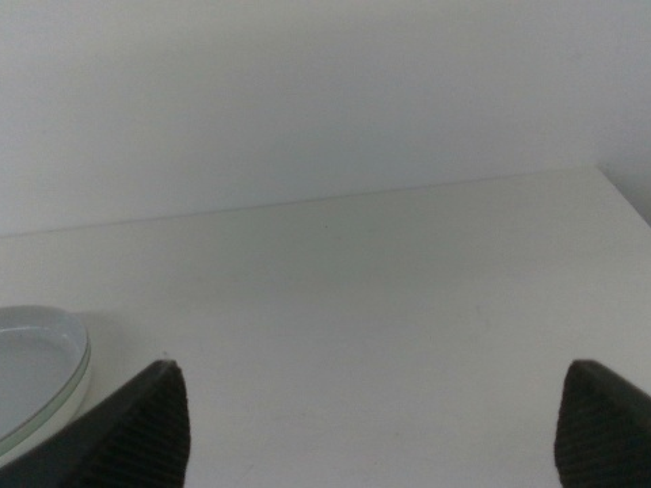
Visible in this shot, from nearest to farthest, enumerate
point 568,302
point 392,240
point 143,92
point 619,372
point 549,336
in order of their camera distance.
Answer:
1. point 619,372
2. point 549,336
3. point 568,302
4. point 392,240
5. point 143,92

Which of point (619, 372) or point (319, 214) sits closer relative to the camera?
point (619, 372)

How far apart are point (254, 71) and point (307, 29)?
6.5 cm

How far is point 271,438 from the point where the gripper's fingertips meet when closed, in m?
0.25

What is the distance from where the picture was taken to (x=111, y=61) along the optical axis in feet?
1.96

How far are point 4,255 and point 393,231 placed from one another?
405 millimetres

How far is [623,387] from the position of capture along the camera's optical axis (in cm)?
10.2

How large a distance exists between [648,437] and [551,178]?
574mm

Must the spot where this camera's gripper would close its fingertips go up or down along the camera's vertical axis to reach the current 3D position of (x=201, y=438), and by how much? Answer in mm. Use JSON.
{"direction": "down", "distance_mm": 81}

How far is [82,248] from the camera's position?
63.1 centimetres

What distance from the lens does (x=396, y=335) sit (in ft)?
1.38

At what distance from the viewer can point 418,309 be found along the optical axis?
44.7 centimetres

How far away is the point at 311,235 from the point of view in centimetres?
58.5

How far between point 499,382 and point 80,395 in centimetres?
26.8

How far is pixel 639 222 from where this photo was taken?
0.52 meters

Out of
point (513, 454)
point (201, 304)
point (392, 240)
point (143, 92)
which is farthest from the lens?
point (143, 92)

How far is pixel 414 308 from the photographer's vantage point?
45.0 centimetres

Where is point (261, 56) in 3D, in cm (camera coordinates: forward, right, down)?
(59.1, -6.2, -18.0)

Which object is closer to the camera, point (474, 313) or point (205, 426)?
point (205, 426)

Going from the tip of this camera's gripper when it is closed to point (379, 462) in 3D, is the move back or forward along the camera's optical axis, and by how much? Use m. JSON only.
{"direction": "forward", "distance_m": 0.205}

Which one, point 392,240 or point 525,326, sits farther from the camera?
point 392,240

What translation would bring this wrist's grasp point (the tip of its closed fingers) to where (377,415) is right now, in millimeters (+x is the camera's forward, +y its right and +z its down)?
(237, 22, 67)

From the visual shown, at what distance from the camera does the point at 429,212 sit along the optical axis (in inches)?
23.38

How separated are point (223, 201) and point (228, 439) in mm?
350

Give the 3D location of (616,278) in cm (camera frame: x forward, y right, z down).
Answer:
(44.7, 21.2, 2.5)

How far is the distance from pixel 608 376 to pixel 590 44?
1.820 feet

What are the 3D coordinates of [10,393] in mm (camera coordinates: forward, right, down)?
(422, -215, 102)
